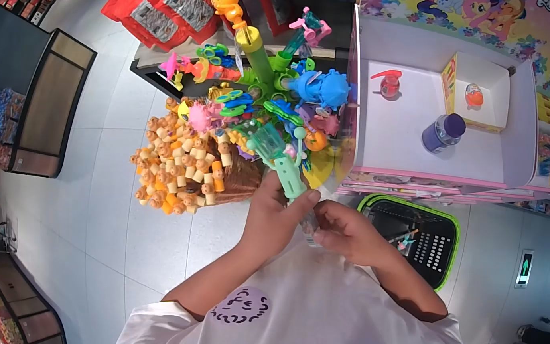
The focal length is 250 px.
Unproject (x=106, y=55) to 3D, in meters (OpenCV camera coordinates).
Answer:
(-1.798, -1.306, 1.976)

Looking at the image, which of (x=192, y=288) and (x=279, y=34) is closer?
(x=192, y=288)

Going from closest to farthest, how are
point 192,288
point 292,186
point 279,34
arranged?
point 292,186 → point 192,288 → point 279,34

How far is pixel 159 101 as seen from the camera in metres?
1.682

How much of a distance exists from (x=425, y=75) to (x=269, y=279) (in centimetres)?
58.7

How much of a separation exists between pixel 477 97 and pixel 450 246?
0.744 metres

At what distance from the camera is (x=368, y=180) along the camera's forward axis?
751mm

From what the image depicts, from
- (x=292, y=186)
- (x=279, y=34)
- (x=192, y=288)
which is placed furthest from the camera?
(x=279, y=34)

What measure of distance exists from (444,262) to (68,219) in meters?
2.808

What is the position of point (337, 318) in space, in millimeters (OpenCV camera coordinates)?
(71, 162, 233)

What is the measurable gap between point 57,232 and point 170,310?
8.282 feet

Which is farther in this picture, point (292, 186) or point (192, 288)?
point (192, 288)

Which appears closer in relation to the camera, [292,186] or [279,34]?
[292,186]

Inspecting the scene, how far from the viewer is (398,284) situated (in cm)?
32.5

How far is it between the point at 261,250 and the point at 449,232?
3.364ft

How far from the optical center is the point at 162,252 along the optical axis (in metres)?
1.509

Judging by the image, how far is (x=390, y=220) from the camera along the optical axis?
1.272 meters

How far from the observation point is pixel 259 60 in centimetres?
44.4

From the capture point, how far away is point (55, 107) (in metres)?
1.587

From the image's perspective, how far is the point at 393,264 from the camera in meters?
0.318

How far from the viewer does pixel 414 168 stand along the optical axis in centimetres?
48.5

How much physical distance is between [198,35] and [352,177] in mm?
666

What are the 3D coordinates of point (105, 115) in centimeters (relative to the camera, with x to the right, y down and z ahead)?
(-151.4, -53.4, 178.3)
